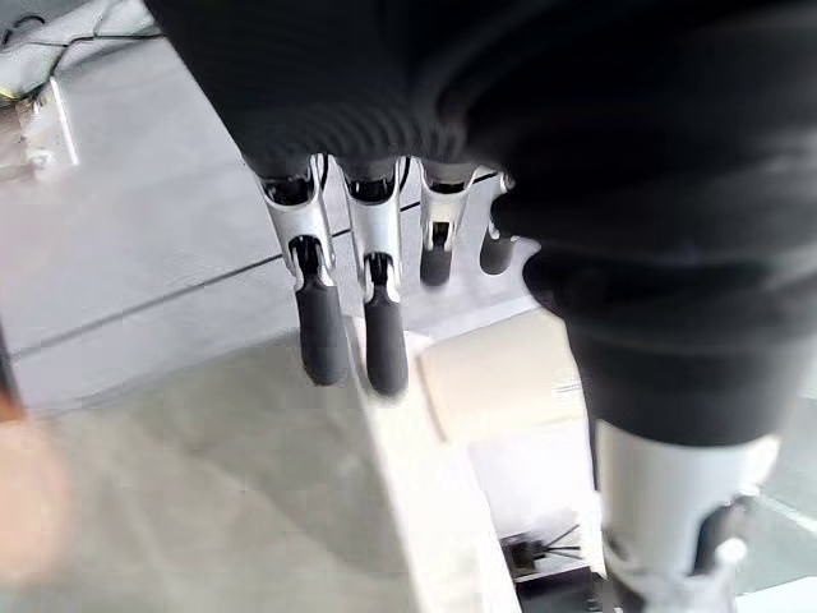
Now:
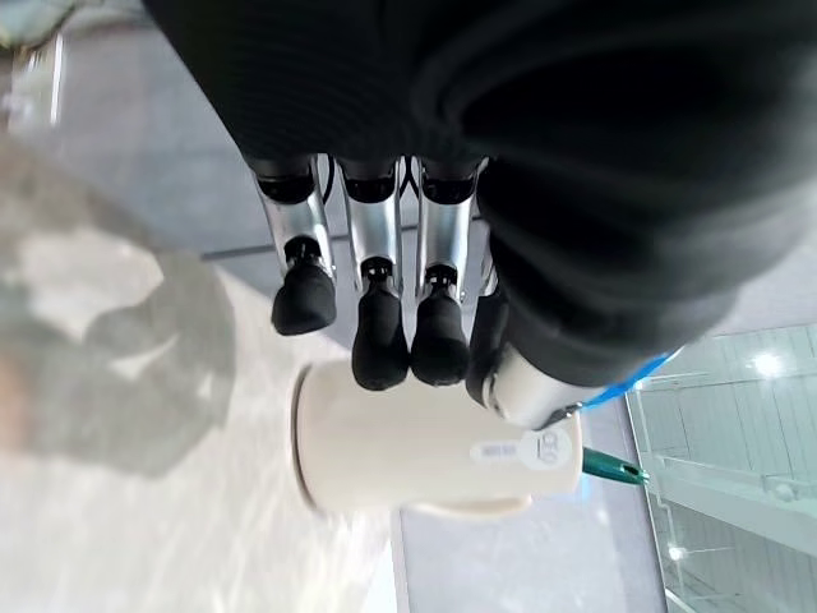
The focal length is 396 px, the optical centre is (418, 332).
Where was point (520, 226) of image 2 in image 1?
on the gripper
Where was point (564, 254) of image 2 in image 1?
on the gripper
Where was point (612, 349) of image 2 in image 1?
on the gripper
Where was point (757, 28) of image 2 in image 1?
on the gripper
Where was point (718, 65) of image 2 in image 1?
on the gripper
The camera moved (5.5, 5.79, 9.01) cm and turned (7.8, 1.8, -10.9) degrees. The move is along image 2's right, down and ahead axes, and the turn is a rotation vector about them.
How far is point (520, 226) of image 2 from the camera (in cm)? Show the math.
Match in image 1: it moves with the camera, so can't triangulate
Depth ≈ 6.2 cm
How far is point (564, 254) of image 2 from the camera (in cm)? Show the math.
Match in image 1: it moves with the camera, so can't triangulate
Depth ≈ 5.8 cm
